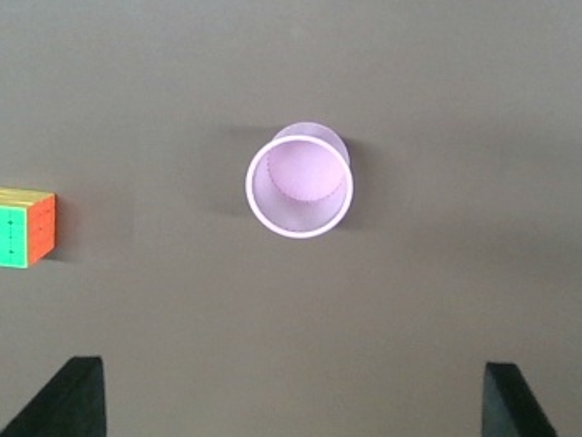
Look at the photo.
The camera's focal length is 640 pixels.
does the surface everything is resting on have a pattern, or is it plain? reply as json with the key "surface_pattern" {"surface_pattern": "plain"}
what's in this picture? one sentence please a pale purple-pink cup sits on a plain grey-brown surface, with a colourful puzzle cube partly in view at the left edge and two dark gripper fingers at the bottom corners.
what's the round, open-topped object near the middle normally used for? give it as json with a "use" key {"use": "holding drinks"}
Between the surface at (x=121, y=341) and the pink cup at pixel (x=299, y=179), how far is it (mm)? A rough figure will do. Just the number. 265
